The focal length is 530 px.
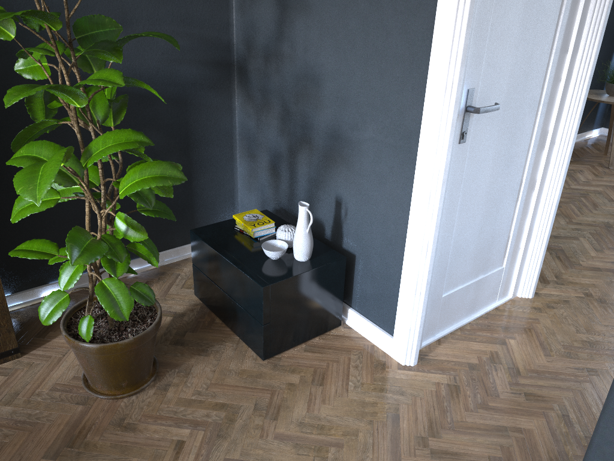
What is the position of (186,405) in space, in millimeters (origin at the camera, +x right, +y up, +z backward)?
(-476, -656, -2097)

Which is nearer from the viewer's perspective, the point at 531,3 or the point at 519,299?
the point at 531,3

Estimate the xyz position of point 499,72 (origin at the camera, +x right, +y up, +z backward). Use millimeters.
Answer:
(753, 650, -2077)

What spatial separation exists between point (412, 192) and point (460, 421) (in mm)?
907

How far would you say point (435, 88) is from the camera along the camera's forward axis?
1842mm

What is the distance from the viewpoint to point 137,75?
2591 millimetres

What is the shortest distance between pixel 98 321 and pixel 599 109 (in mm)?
5724

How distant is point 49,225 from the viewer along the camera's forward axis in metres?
2.60

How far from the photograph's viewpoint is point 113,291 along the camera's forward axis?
1829mm

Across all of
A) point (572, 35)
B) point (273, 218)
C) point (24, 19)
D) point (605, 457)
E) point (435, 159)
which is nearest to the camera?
point (605, 457)

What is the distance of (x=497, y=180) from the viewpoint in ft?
7.78

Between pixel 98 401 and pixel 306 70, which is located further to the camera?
pixel 306 70

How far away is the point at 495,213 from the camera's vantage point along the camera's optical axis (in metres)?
2.47

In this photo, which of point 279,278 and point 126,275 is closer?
point 279,278

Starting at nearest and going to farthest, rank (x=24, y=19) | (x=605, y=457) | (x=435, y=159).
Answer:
(x=605, y=457) → (x=435, y=159) → (x=24, y=19)

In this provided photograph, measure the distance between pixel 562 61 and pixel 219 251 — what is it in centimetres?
172

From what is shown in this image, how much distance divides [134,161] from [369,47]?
4.45 feet

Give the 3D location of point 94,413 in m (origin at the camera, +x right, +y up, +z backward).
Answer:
(-0.82, -0.67, -2.04)

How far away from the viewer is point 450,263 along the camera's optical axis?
2.39 metres

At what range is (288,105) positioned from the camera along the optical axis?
8.54 feet

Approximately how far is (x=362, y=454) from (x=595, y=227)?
2.73m

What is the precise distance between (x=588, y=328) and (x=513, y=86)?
4.28 feet

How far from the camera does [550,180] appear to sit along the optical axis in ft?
8.49
